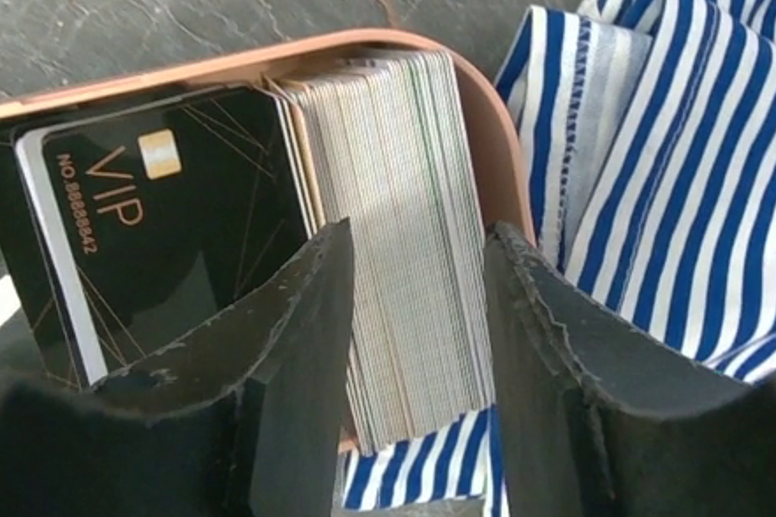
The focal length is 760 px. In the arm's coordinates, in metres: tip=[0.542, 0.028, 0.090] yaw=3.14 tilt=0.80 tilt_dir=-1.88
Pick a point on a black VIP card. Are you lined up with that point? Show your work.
Black VIP card: pixel (162, 180)
Where the gripper would land if lowered vertically: (392, 216)
Offset right in the picture ≈ -0.050 m
Offset up in the picture ≈ 0.003 m
Picture right, in the arm's axes = (cos(yaw), sin(yaw)) = (cos(3.14), sin(3.14)) = (-1.000, 0.002)
Picture up, in the arm's axes = (-sin(yaw), cos(yaw)) = (-0.002, -1.000)
Move = offset right × picture right + offset up × picture up = -0.050 × (-1.000, 0.002) + 0.003 × (-0.002, -1.000) = (0.050, -0.003) m
Goal = tip + move = (0.542, 0.028) + (0.050, -0.003) = (0.592, 0.025) m
Distance to move = √(0.050² + (-0.003)²) = 0.050 m
Lined up (within 0.02 m)? 0.050 ≥ 0.02, so no
